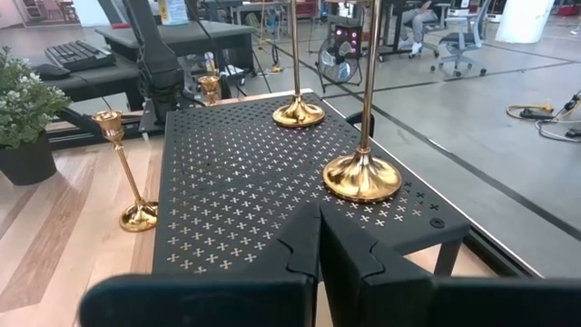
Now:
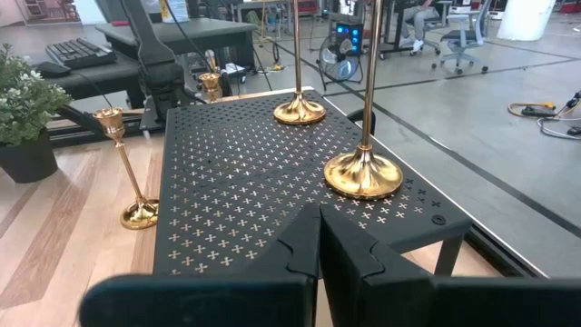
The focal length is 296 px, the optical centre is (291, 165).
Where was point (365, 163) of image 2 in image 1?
[364, 165]
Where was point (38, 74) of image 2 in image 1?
[37, 77]
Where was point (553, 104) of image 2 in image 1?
[551, 106]
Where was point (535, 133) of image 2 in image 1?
[533, 135]
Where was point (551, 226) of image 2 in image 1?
[550, 228]
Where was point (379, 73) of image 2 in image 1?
[378, 75]
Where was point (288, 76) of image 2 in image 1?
[287, 78]
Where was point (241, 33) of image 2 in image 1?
[240, 35]
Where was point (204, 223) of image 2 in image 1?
[203, 227]
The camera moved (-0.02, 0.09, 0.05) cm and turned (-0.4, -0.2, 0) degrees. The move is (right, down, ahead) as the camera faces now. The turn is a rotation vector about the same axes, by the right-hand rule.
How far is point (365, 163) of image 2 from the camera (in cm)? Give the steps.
Same point in image 1: (364, 165)
Lens distortion: small
With the camera's turn undone = (364, 165) rotated by (0.4, 0.2, 0) degrees = (365, 163)
Parallax in x = 365 − 365 = 0 px, too small to triangulate
Depth by eye ≈ 24.5 cm
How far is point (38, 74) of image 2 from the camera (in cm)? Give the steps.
Same point in image 1: (37, 77)
Lens distortion: small
With the camera's turn undone = (37, 77) rotated by (0.4, 0.2, 0) degrees = (38, 75)
Parallax in y = 75 − 74 = 1 px, too small to triangulate
Depth by eye ≈ 45.9 cm
